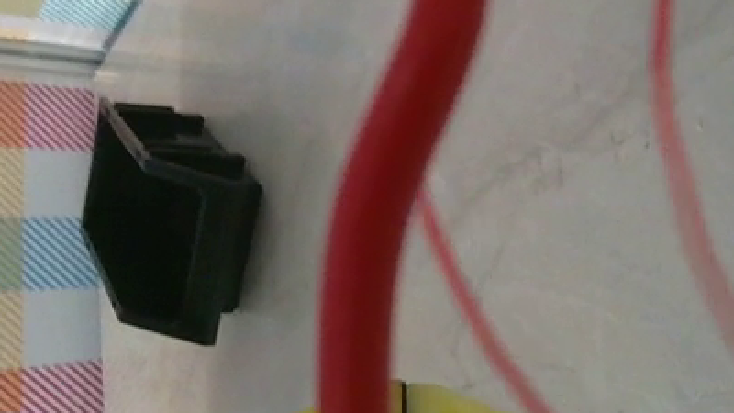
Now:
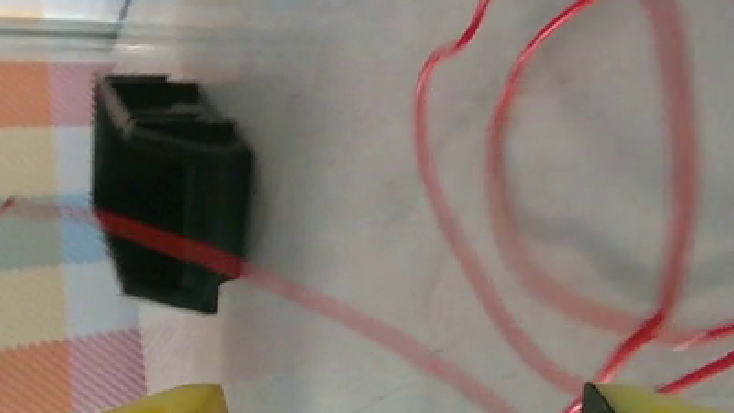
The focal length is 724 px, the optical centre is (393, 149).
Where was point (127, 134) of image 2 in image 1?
[144, 162]
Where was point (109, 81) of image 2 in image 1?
[117, 108]
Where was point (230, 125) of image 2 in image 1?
[241, 160]
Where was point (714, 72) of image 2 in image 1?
out of view
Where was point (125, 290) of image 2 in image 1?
[118, 317]
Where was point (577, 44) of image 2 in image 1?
[632, 111]
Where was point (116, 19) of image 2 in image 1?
[101, 46]
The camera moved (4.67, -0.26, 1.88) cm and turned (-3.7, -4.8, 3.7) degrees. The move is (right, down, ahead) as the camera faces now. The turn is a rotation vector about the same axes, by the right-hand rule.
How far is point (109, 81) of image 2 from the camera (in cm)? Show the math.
Match in image 1: (117, 108)
Lens distortion: small
With the camera's turn undone = (117, 108) rotated by (3.7, 4.8, -3.7) degrees = (180, 78)
Parallax in x = 180 - 109 = 71 px
Pixels from centre = 180 - 393 = -213 px
Depth = (focal length * move right - pixels from centre * move ahead) / parallax = (724 * 4.67 - (-213) * 1.88) / 71 = (3381.08 - (-400.44)) / 71 = 3781.52 / 71 = 53.3 cm
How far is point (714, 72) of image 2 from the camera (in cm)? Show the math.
Match in image 1: out of view, so can't triangulate
Depth ≈ 18.9 cm
